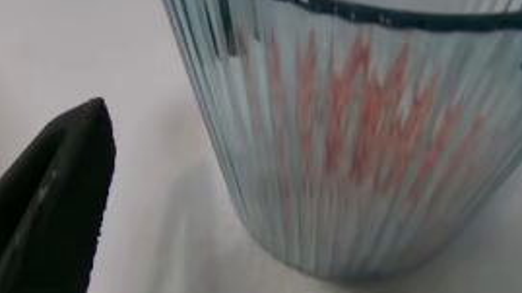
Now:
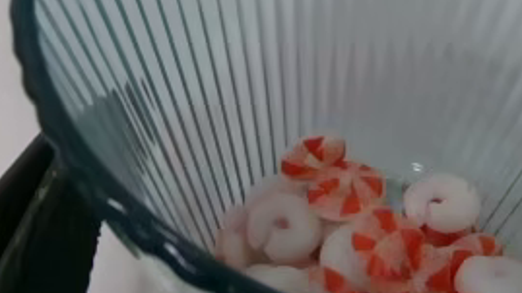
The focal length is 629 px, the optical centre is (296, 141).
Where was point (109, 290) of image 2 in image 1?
[139, 158]
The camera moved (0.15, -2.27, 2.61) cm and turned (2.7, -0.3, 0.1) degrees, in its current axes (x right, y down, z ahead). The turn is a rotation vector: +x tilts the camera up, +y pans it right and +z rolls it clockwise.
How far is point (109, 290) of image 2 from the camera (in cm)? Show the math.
Same point in image 1: (139, 158)
Lens distortion: small
With the camera's turn undone = (139, 158) rotated by (-2.7, 0.3, -0.1) degrees = (142, 188)
Shift in y = 188 − 290 = -102 px
Pixels from centre = 188 − 141 = 47 px
Depth = (focal length × move down − pixels from centre × move ahead) ÷ shift = (629 × (-2.27) − 47 × 2.61) ÷ (-102) = (-1427.83 − 122.67) ÷ (-102) = -1550.5 ÷ (-102) = 15.2 cm
